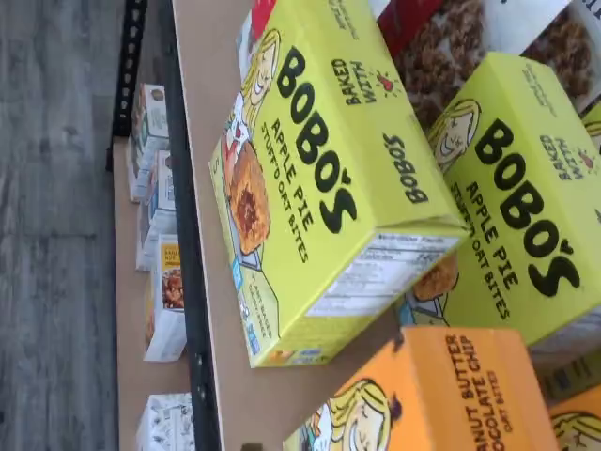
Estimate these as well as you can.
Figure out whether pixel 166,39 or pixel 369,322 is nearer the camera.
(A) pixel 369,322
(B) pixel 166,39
A
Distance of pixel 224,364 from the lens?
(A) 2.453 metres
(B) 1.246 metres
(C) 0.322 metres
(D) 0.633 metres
C
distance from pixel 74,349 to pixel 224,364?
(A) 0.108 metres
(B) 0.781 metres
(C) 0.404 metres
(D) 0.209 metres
B
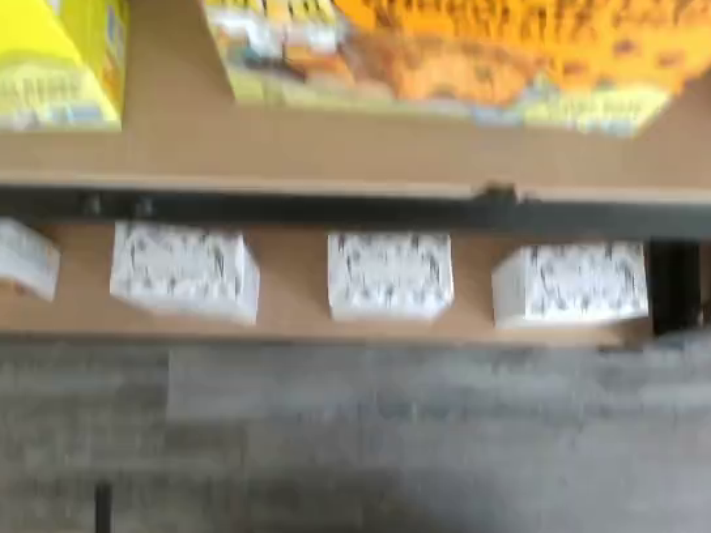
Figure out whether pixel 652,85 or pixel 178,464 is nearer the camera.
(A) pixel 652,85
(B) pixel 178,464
A
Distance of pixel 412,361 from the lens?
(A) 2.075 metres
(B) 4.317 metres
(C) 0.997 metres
C
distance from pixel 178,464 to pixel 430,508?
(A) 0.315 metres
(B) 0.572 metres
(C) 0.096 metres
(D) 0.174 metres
A
